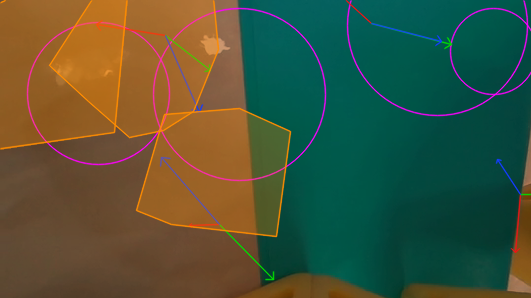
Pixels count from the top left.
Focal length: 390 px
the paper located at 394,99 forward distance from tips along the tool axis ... 2.4 cm.
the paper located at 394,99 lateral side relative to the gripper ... Right.
